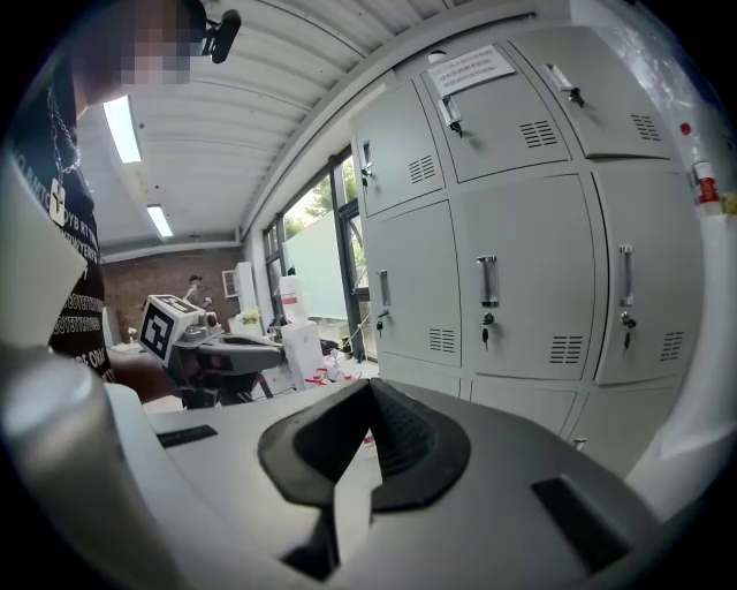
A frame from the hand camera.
Query: How far apart, point to point, are the locker doors near (x=507, y=284) and the spot at (x=263, y=148)?
Result: about 265 cm
Query: Give an estimate of the distance between the spot at (x=423, y=334) and the spot at (x=336, y=211).
Result: about 160 cm
Query: Verify: the locker doors near (x=507, y=284) has smaller depth from the camera than the spot at (x=331, y=304).
Result: yep
Query: Less than 70 cm between the lens and the spot at (x=263, y=148)?
Result: nope
Query: Where along the depth axis is the spot at (x=298, y=312), counting from the camera?
Result: about 165 cm
Query: At what distance from the camera does the spot at (x=423, y=334) appear?
Result: about 47 cm
Query: Tell me how far into the scene the spot at (x=256, y=326) sits, measured from the camera.
Result: about 134 cm
